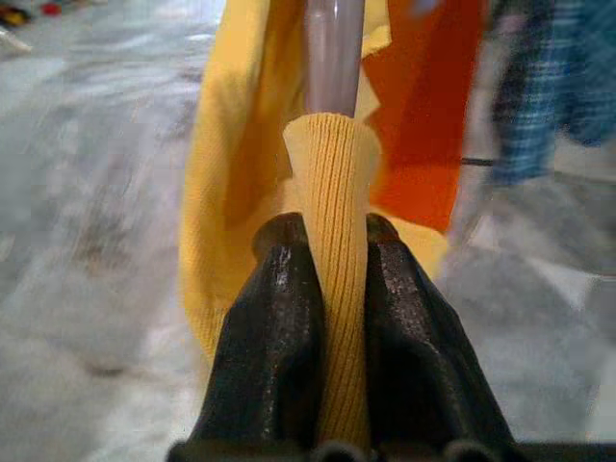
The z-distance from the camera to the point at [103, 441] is 68.3 centimetres.
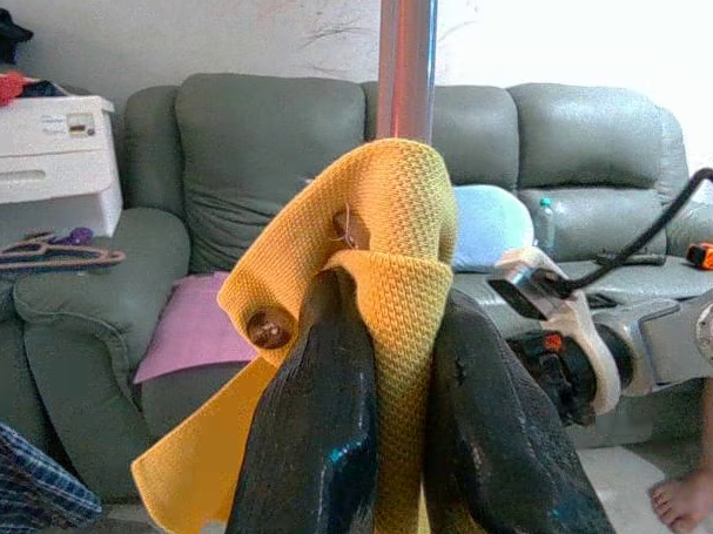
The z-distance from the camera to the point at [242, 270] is 10.6 centimetres.
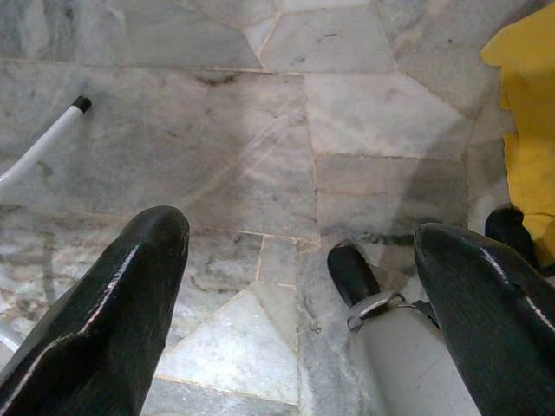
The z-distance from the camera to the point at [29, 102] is 74.4 centimetres.
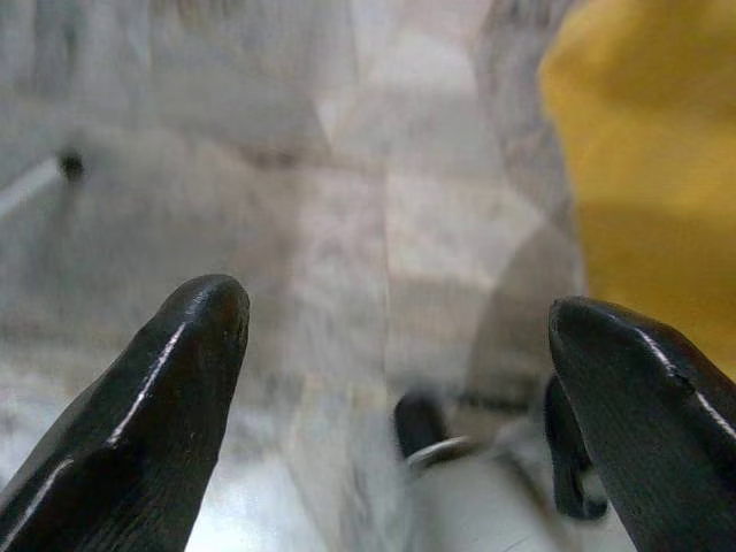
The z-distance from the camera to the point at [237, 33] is 69.3 centimetres.
